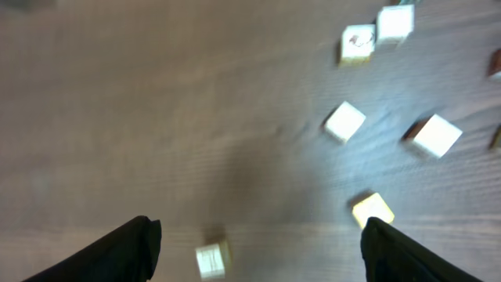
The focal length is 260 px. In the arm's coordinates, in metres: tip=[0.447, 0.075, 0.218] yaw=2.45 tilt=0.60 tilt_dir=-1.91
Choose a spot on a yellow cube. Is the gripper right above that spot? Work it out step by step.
Yellow cube: pixel (371, 207)
Where the gripper would land: (292, 188)
Gap right in the image: about 0.083 m
Gap up in the image: about -0.016 m
Image right, in the arm's axes = (cos(yaw), sin(yaw)) = (cos(2.45), sin(2.45)) = (-0.770, 0.638)
Image up, in the arm's axes = (-sin(yaw), cos(yaw)) = (-0.638, -0.770)
Move = gap right * image right + gap up * image up = 0.083 * (-0.770, 0.638) + (-0.016) * (-0.638, -0.770) = (-0.054, 0.065) m
Goal = tip + move = (0.447, 0.075) + (-0.054, 0.065) = (0.393, 0.140) m
Length of the move = sqrt((-0.054)^2 + 0.065^2) = 0.085 m
Lined up (within 0.02 m)? 0.085 >= 0.02, so no
